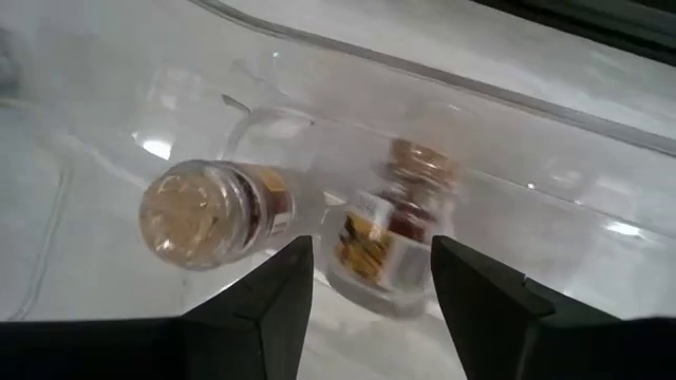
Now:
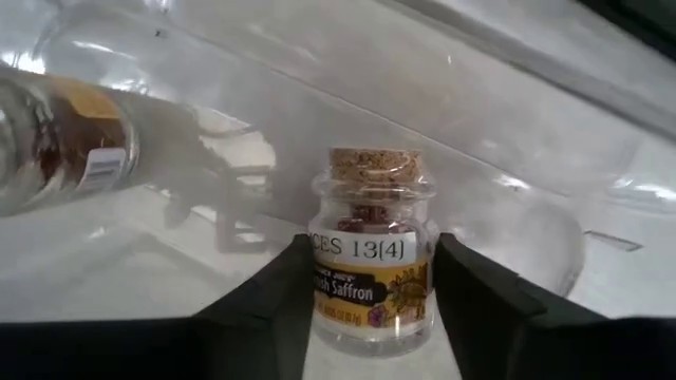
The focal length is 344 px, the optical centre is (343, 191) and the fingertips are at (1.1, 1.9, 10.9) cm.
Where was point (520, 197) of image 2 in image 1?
[640, 244]
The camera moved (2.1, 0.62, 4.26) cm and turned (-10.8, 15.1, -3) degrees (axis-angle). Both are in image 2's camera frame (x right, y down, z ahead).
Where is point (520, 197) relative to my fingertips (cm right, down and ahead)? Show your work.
In image 1: (640, 244)
Lens distortion: too large to triangulate
Depth ≈ 13.0 cm
Right of the camera = (x - centre x) × depth / focal length = (520 - 343) × 13.0 / 344 = 6.7 cm
Down from the camera = (y - centre y) × depth / focal length = (197 - 191) × 13.0 / 344 = 0.2 cm
Offset = (right, down, depth) - fingertips = (6.7, 0.2, 13.0) - (1.1, 1.9, 10.9) = (5.6, -1.7, 2.1) cm
Is that point where the fingertips would close? no
